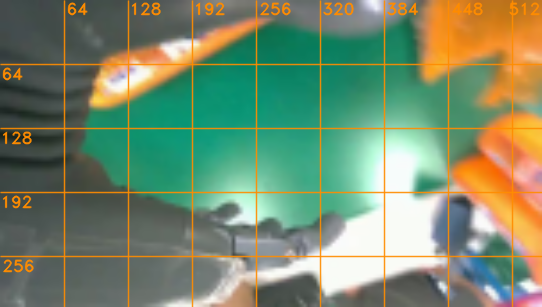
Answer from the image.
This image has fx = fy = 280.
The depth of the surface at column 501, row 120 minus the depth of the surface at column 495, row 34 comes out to fourteen centimetres.
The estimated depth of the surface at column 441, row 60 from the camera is thirty-five centimetres.
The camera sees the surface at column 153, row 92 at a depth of thirty-three centimetres.
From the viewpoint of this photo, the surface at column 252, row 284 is eighty-seven centimetres away.
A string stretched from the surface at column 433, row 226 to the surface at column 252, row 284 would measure fifty-seven centimetres.
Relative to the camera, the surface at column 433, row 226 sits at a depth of seventy-eight centimetres.
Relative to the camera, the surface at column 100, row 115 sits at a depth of thirty-three centimetres.
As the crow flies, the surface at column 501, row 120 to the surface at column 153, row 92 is fifty-five centimetres.
